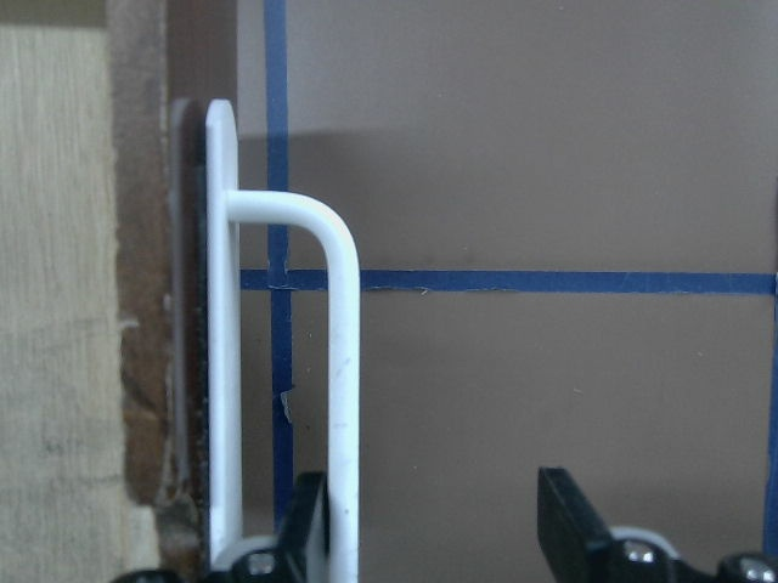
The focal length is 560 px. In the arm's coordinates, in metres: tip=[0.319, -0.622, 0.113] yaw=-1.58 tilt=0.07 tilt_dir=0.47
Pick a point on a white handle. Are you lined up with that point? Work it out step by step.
White handle: pixel (231, 205)
Where the gripper would land: (425, 406)
Error right in the image ~ -0.047 m
Error up in the image ~ 0.081 m
Image right, in the arm's axes = (cos(yaw), sin(yaw)) = (cos(-1.58), sin(-1.58)) = (-0.009, -1.000)
Image up, in the arm's axes = (-sin(yaw), cos(yaw)) = (1.000, -0.009)
Move = error right * image right + error up * image up = -0.047 * (-0.009, -1.000) + 0.081 * (1.000, -0.009) = (0.081, 0.046) m
Goal = tip + move = (0.319, -0.622) + (0.081, 0.046) = (0.400, -0.576) m
Length of the move = sqrt(0.081**2 + 0.046**2) = 0.093 m
Lined up (within 0.02 m)? 0.093 >= 0.02, so no
